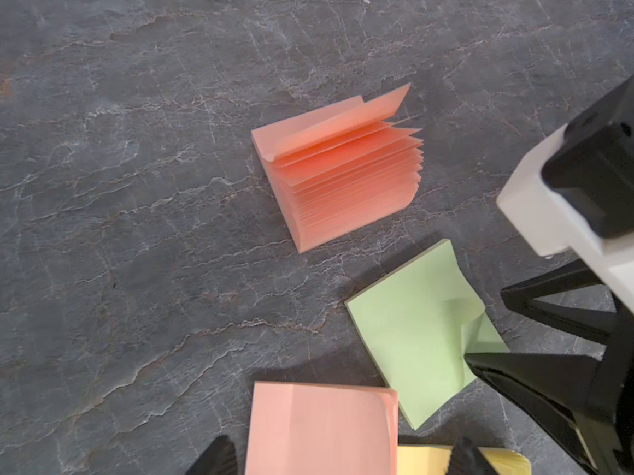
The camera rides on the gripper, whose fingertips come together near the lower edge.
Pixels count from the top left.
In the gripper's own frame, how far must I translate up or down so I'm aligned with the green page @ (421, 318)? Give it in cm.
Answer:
down: 4.8 centimetres
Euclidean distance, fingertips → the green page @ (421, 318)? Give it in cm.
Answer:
14.0 centimetres
